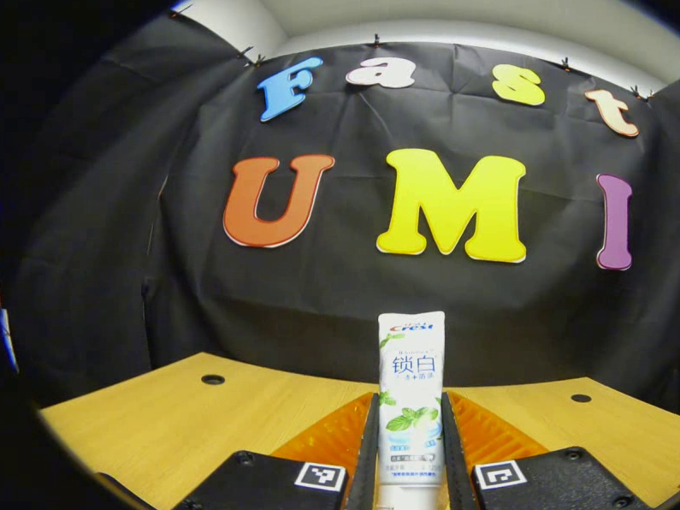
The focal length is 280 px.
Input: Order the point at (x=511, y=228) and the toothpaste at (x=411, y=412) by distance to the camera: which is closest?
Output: The toothpaste at (x=411, y=412).
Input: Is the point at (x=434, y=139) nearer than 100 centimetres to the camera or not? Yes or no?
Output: Yes.
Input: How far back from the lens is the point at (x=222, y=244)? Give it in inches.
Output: 26.3 inches.
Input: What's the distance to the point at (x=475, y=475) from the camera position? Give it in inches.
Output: 1.9 inches.
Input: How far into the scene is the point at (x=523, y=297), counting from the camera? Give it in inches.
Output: 19.2 inches.
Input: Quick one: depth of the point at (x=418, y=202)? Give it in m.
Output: 0.578 metres.
